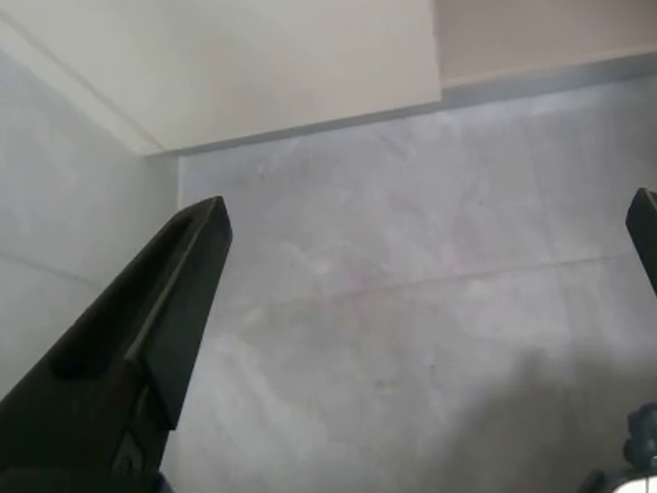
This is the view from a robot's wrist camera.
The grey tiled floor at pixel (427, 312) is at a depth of 28.9 in.
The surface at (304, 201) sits 32.2 in from the camera.
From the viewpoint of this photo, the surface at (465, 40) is 27.2 in away.
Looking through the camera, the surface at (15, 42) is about 21.5 in away.
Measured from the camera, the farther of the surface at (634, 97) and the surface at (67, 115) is the surface at (634, 97).
